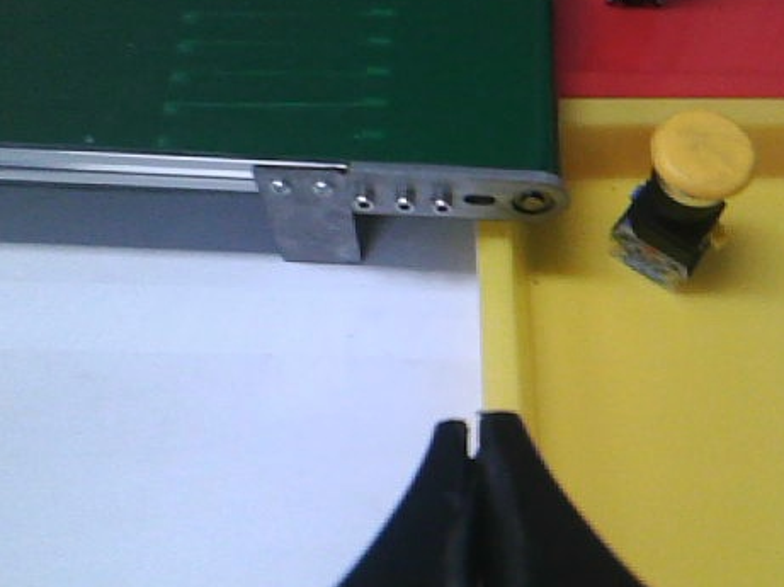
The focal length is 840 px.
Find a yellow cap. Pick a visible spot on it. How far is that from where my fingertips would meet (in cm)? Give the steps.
Where the fingertips would meet: at (492, 484), depth ≈ 11.7 cm
Yellow cap: at (704, 159), depth ≈ 29.7 cm
Forward = object depth - fingertip depth = 29.7 - 11.7 = 18.0 cm
Right of the fingertips ≈ 8.0 cm
Down from the fingertips ≈ -6.6 cm
Distance = √(forward² + right² + down²) = √(18.0² + 8.0² + (-6.6)²) = 20.8 cm
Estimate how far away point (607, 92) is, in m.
0.372
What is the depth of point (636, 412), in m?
0.331
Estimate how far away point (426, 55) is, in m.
0.326
